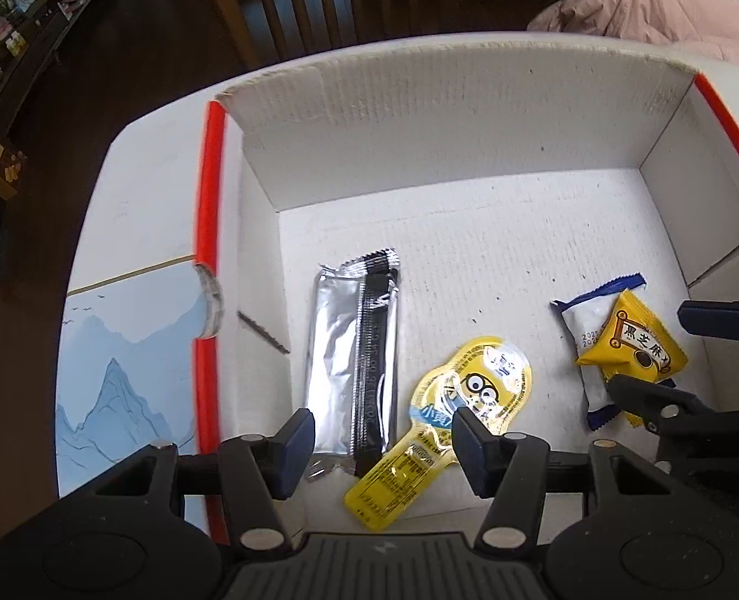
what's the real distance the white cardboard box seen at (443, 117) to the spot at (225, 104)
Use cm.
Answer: around 11.7 cm
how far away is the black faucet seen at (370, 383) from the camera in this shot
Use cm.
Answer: I can't spot any black faucet.
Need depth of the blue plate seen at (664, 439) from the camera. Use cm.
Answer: No blue plate in view, so I can't say.
